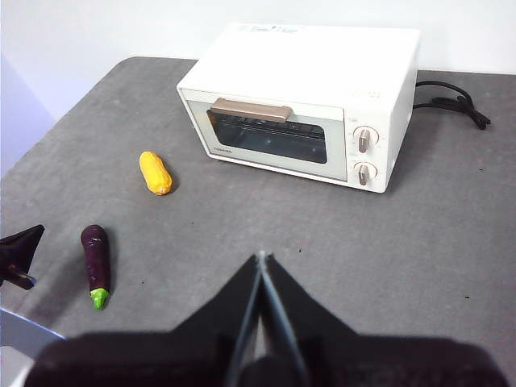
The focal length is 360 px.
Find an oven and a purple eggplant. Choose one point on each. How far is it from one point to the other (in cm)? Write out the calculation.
Oven: pixel (303, 101), depth ≈ 53.3 cm
Purple eggplant: pixel (96, 251), depth ≈ 64.4 cm
Gap in the image plane ≈ 42.7 cm
Depth gap = 64.4 − 53.3 = 11.1 cm
Total distance = √(gap in the image plane² + depth gap²) = √(42.7² + 11.1²) = 44.1 cm
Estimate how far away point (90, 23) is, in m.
1.127
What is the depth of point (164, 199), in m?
0.740
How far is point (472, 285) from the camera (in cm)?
52.2
